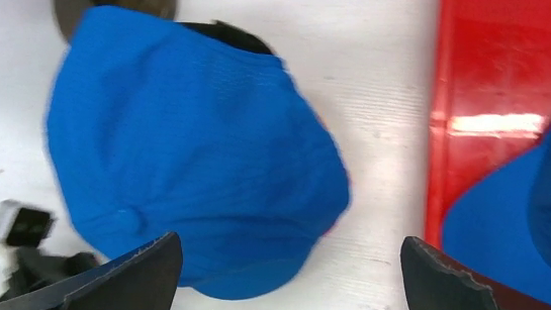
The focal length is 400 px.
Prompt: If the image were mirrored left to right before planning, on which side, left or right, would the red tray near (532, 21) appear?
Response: Left

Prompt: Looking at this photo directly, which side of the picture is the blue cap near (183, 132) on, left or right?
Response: Left

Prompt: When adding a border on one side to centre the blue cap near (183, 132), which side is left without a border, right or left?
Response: Right

